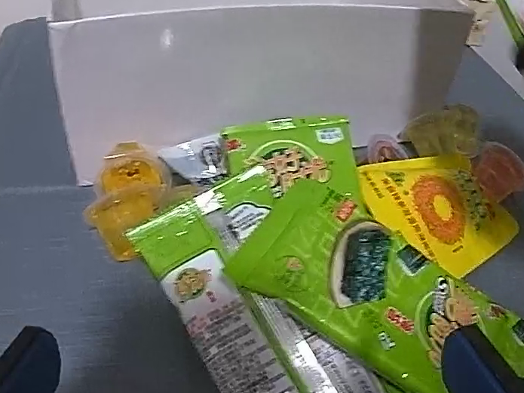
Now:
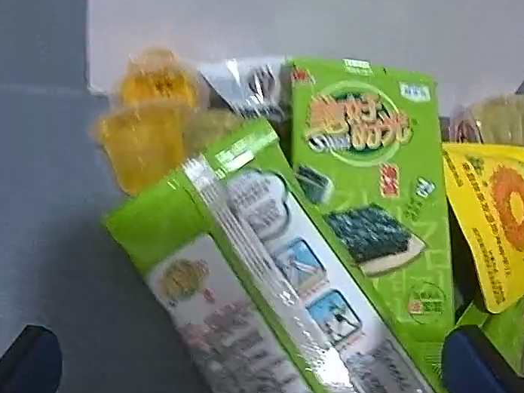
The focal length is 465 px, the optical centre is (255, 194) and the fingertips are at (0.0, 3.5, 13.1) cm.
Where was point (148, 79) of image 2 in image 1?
[120, 171]
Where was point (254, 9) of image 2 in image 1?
[200, 86]
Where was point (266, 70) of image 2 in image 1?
[213, 145]
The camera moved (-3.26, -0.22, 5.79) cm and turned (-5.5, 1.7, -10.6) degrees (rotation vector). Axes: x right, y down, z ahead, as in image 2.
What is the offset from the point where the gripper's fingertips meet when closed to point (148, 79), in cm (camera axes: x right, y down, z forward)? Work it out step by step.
Match in image 1: (120, 171)
Lens distortion: small
Without the rotation = (120, 171) rotated by (5.5, -1.7, 10.6) degrees = (114, 99)
Disparity in x = 114 - 148 = -34 px
Pixels from centre = 114 - 255 = -141 px
Depth = (focal length * move right - pixels from centre * move ahead) / disparity = (465 * (-3.26) - (-141) * 5.79) / (-34) = (-1515.9 - (-816.39)) / (-34) = -699.51 / (-34) = 20.6 cm
Right of the camera ~ -5.0 cm
Down from the camera ~ -5.4 cm
From the fingertips = (right, down, depth) - fingertips = (-5.0, -5.4, 20.6) - (0.0, 3.5, 13.1) = (-5.0, -8.9, 7.5) cm
If I closed now, would that point be between the fingertips? no
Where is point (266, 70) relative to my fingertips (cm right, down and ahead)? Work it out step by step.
Match in image 1: (213, 145)
Lens distortion: small
Without the rotation = (213, 145) rotated by (5.5, -1.7, 10.6) degrees = (212, 91)
Disparity in x = 212 - 266 = -54 px
Pixels from centre = 212 - 255 = -43 px
Depth = (focal length * move right - pixels from centre * move ahead) / disparity = (465 * (-3.26) - (-43) * 5.79) / (-54) = (-1515.9 - (-248.97)) / (-54) = -1266.93 / (-54) = 23.5 cm
Right of the camera ~ 0.6 cm
Down from the camera ~ -6.5 cm
From the fingertips = (right, down, depth) - fingertips = (0.6, -6.5, 23.5) - (0.0, 3.5, 13.1) = (0.6, -10.0, 10.4) cm
If I closed now, would that point be between the fingertips? no
